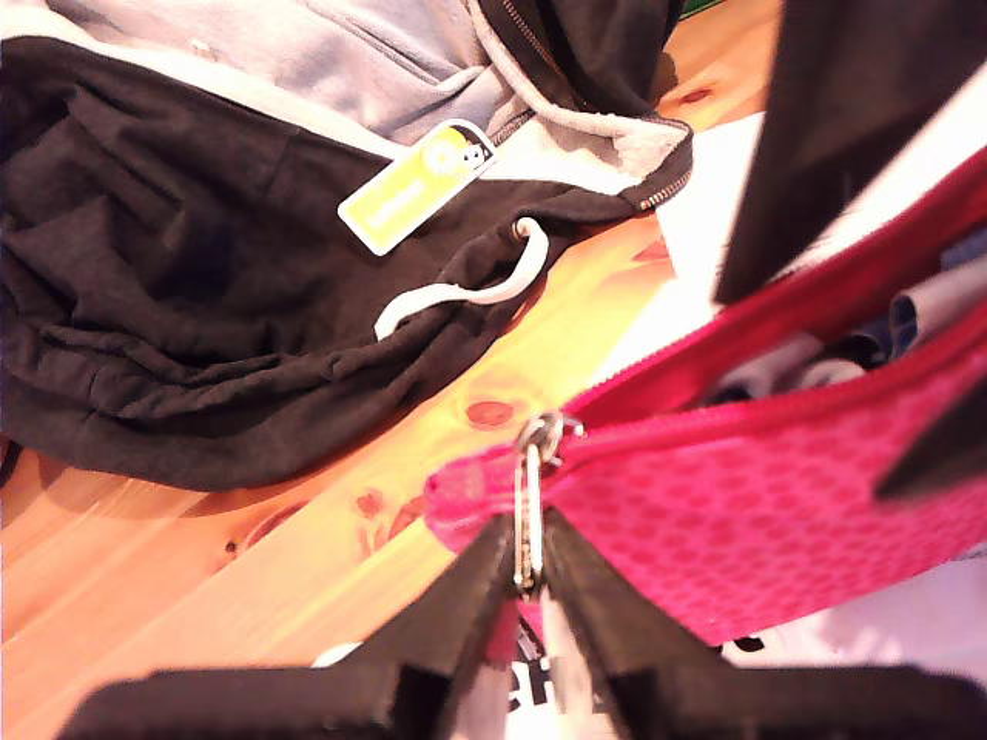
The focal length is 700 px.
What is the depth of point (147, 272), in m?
0.342
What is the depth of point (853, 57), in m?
0.115
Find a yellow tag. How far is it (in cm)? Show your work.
Location: (454, 153)
Endpoints: (400, 161), (439, 207)
Size in the image = √((439 - 400)² + (207 - 161)²) = 60 px
Actual size ≈ 3.4 cm
Distance = focal length × actual size / size in the image = 700 × 3.4 / 60 = 39.7 cm
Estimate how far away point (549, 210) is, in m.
0.362
